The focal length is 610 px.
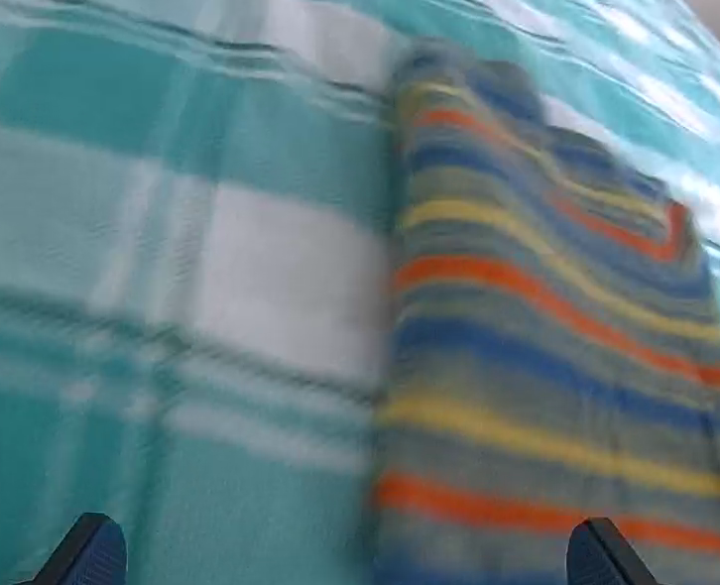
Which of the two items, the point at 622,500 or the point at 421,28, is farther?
the point at 421,28

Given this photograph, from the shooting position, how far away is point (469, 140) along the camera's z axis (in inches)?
10.19

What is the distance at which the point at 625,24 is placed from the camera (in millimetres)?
662

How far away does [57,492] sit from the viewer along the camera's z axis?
13.5 centimetres

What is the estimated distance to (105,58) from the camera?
9.46 inches

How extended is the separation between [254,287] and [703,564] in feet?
0.683

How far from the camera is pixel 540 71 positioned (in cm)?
42.1

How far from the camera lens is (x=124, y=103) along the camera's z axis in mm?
230

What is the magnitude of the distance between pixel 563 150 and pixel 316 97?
5.71 inches

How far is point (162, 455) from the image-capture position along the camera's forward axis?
15.4 centimetres

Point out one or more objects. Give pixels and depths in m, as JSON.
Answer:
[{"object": "striped folded garment", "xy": [549, 374], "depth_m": 0.214}]

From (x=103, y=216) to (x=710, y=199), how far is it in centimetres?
45.3

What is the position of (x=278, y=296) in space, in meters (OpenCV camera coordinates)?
(-0.028, 0.001, 0.206)

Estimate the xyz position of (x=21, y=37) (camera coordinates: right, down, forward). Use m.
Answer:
(-0.150, -0.119, 0.226)

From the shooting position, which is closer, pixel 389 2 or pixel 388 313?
pixel 388 313

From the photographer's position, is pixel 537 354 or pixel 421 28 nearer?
pixel 537 354

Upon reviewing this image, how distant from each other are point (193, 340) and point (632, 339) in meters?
0.191

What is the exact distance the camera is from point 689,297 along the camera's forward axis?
305mm
